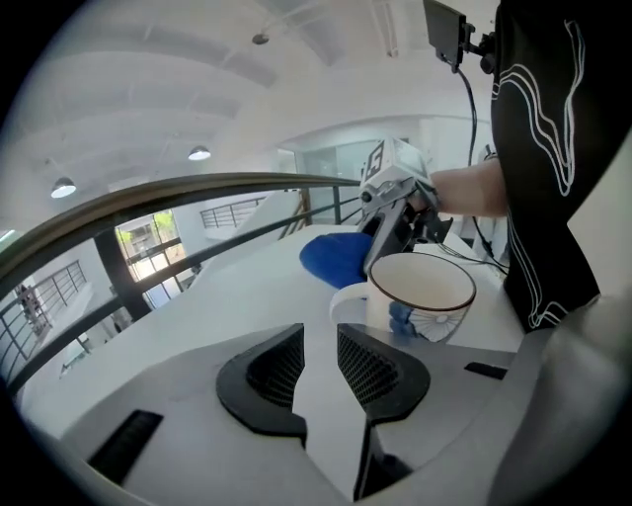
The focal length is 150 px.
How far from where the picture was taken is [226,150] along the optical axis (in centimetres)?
375.5

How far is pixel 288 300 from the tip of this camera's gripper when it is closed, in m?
0.141

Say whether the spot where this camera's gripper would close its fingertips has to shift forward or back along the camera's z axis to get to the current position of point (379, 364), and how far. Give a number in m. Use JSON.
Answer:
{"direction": "back", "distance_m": 0.051}

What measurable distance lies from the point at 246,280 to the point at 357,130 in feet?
15.519

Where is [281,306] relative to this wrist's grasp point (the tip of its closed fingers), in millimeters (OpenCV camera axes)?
(-67, 33, 112)

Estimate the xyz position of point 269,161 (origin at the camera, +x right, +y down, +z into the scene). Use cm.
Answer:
(-133.4, -238.5, 349.5)

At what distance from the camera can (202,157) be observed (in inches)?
112.44

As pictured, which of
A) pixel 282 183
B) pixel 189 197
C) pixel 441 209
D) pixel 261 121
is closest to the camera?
pixel 441 209

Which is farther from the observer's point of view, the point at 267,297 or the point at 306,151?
the point at 306,151

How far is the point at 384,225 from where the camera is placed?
16.6cm

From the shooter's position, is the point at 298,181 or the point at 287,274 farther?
the point at 298,181

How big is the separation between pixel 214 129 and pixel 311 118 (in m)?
3.433

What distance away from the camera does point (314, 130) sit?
2.644 m

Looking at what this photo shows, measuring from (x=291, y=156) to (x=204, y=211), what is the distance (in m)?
4.786

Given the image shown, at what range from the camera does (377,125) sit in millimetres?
2943

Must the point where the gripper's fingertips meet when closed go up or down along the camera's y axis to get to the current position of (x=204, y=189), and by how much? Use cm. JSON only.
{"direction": "up", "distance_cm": 25.3}

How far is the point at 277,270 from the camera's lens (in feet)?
1.082

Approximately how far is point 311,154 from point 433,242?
5.697 m

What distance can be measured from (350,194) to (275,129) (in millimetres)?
2695

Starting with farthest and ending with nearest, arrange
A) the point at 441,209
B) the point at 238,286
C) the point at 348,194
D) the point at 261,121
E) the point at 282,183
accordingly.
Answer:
the point at 348,194 → the point at 261,121 → the point at 282,183 → the point at 238,286 → the point at 441,209

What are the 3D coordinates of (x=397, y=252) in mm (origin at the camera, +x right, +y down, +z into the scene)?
(86, 1, 154)

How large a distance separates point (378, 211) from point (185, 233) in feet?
26.253

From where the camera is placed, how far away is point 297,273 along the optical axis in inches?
12.36

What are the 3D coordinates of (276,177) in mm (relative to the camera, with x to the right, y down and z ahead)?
(-205, -358, 663)

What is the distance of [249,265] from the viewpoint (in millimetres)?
361

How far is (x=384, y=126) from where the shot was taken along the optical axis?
2987 millimetres

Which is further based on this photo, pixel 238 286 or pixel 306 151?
pixel 306 151
